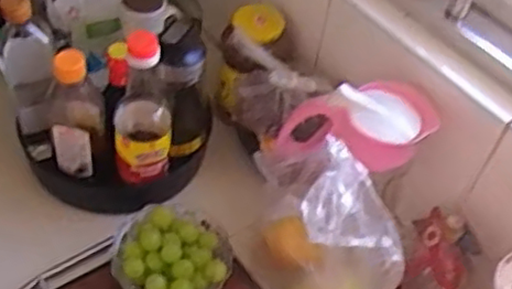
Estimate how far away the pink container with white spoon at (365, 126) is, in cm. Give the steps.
Opposite edges: (291, 111), (431, 134)
Real size parallel to the image plane ≈ 15.7 cm
Size in pixels = √((431 - 291)² + (134 - 111)²) = 142 px
Focal length ≈ 690 px
Depth = focal length × real size / size in pixels = 690 × 15.7 / 142 = 76.3 cm
